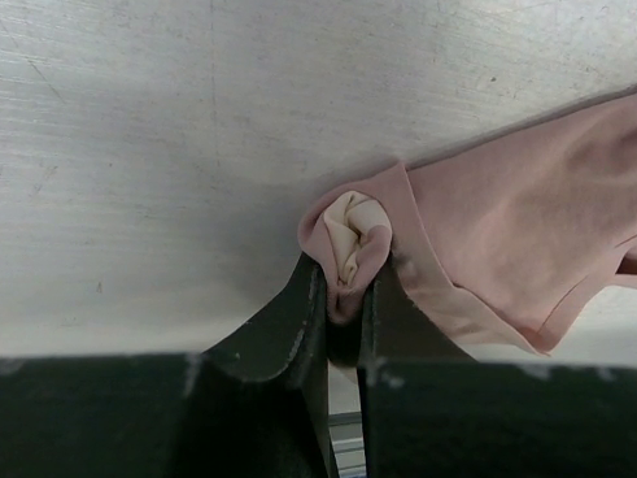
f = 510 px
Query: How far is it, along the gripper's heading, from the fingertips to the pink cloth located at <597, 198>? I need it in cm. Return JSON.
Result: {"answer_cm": 1.8}
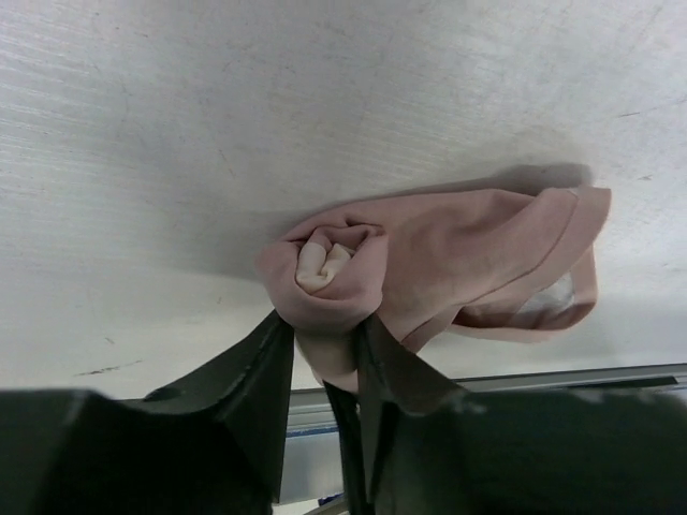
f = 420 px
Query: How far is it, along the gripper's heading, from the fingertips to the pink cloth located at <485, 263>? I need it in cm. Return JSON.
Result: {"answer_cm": 0.8}
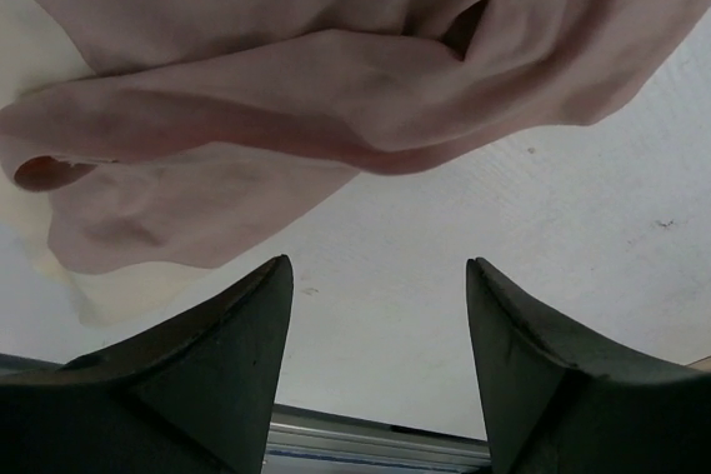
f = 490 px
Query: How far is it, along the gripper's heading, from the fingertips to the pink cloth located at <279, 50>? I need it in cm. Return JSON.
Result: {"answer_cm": 4.3}
